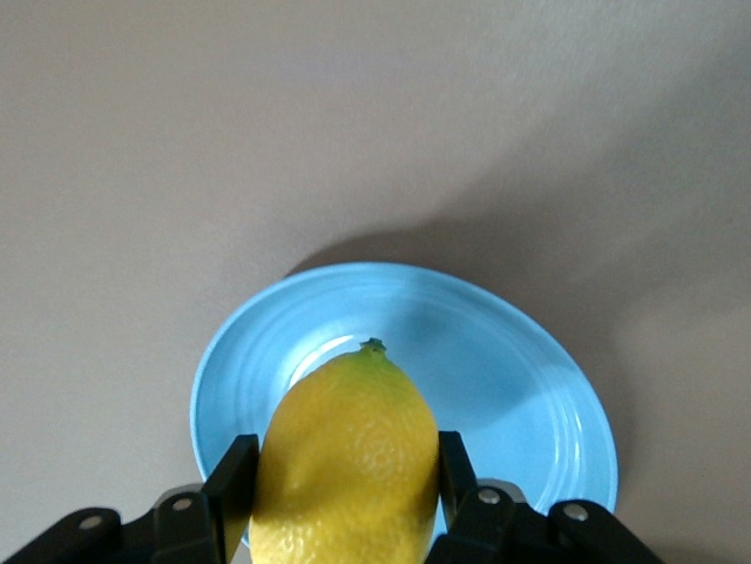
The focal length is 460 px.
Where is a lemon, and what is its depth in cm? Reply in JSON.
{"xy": [347, 458], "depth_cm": 12.8}
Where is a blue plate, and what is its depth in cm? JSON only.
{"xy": [516, 388], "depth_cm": 19.5}
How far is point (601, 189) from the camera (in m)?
0.175
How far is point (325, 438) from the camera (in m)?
0.132
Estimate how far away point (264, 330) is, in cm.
20.0
